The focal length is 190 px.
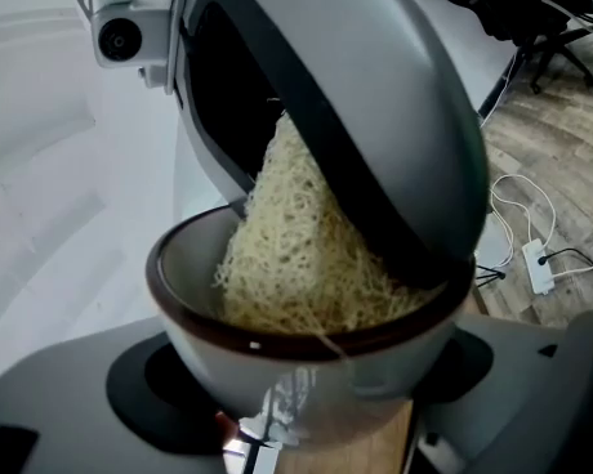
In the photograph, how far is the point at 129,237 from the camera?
2.977 metres

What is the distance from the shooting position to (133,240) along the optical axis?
299.3 centimetres

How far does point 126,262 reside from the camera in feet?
11.333

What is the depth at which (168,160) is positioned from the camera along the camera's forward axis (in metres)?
1.813

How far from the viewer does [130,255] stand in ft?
11.006

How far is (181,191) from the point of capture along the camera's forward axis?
2289 millimetres

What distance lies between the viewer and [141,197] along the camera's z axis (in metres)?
2.268
